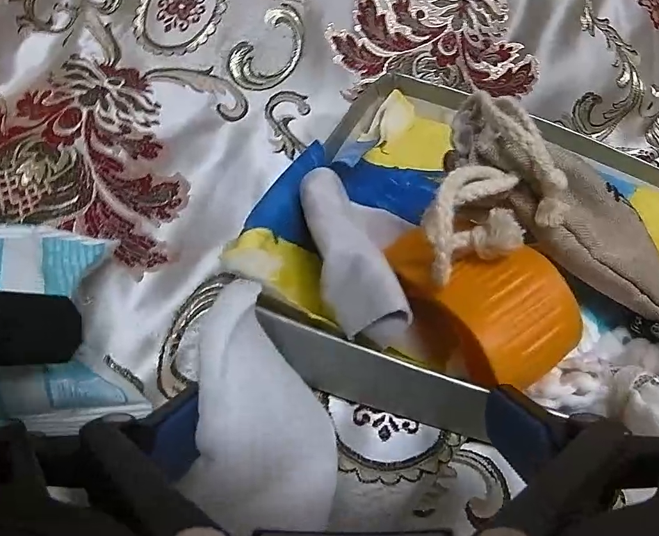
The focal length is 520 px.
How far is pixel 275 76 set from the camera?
35.0 cm

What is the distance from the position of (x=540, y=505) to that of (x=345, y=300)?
108mm

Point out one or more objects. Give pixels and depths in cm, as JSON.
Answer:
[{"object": "limp white cloth", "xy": [256, 409], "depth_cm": 13.4}, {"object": "orange ribbed plastic lid", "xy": [498, 319], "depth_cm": 16.3}, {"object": "pale grey sock", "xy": [353, 263], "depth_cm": 16.8}, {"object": "blue-and-yellow cartoon-print fabric", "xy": [402, 191], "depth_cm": 30.1}, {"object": "beige drawstring pouch", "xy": [562, 208], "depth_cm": 17.1}, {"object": "shallow grey metal tray", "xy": [381, 375], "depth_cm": 17.3}]

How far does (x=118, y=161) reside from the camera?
23.7 centimetres

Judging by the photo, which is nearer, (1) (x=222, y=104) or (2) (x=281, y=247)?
(2) (x=281, y=247)

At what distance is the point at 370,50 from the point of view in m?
0.372

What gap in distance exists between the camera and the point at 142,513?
2.42 inches

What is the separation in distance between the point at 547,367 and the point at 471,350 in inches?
1.19

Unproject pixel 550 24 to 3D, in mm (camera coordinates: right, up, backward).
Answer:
(182, 203, -366)

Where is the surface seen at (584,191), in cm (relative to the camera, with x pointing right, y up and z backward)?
(10.0, 3.0, -18.3)

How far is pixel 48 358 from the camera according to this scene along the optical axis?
0.107 m

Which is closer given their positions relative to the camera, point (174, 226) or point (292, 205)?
point (292, 205)

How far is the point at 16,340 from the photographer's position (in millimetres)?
97

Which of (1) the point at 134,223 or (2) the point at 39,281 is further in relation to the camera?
(1) the point at 134,223

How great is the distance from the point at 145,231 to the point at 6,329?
0.462 feet

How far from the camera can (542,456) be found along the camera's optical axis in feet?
0.325

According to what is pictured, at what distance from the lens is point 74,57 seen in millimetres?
275

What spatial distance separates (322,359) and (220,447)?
6.1 cm
